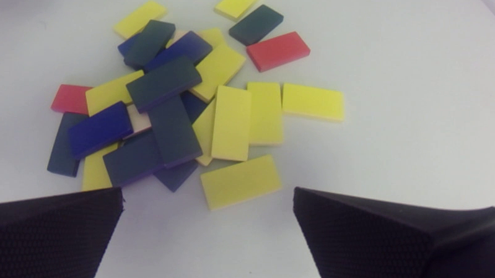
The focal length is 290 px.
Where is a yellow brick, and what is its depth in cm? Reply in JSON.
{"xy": [239, 181], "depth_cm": 15.3}
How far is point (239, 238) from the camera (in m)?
0.144
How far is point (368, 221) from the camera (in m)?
0.061
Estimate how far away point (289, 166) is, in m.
0.160
